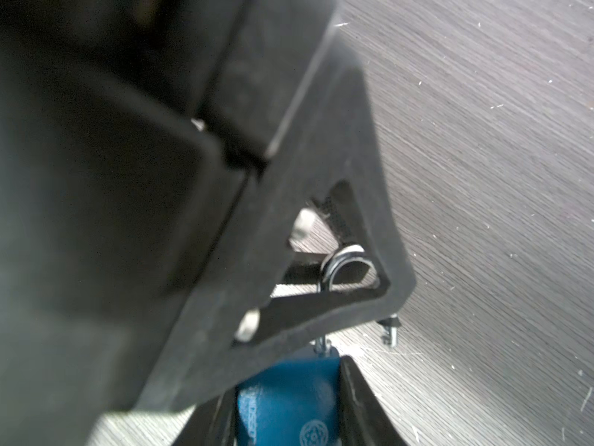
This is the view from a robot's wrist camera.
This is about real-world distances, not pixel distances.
The direct distance between the spot at (484,42) and the spot at (355,403) works out to 10.2 inches.
The spot at (479,156) appears at a camera distance of 7.7 inches.
Measured point to point, the spot at (464,35) and the spot at (479,156) are 3.7 inches apart.
